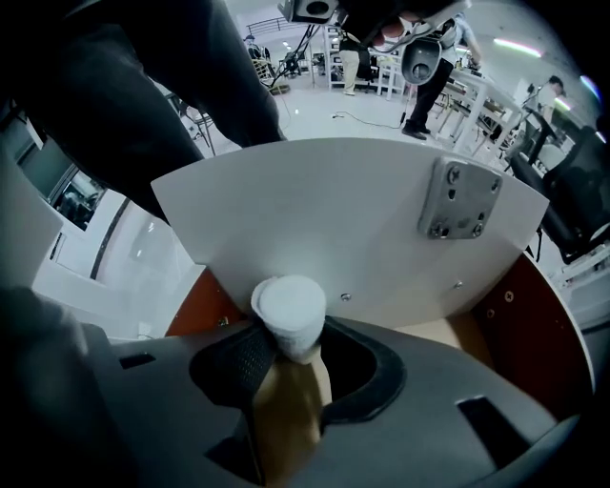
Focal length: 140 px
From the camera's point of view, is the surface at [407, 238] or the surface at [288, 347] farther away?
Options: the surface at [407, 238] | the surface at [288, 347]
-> the surface at [288, 347]
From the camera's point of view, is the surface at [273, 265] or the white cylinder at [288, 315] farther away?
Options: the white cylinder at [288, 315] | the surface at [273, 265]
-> the surface at [273, 265]
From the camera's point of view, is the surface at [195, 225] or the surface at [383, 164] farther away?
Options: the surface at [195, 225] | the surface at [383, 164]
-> the surface at [195, 225]
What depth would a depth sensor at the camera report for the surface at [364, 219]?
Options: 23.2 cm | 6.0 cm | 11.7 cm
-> 6.0 cm
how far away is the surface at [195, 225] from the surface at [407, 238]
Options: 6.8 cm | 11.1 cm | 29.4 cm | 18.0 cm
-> 11.1 cm
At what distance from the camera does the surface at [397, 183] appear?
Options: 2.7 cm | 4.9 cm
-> 4.9 cm
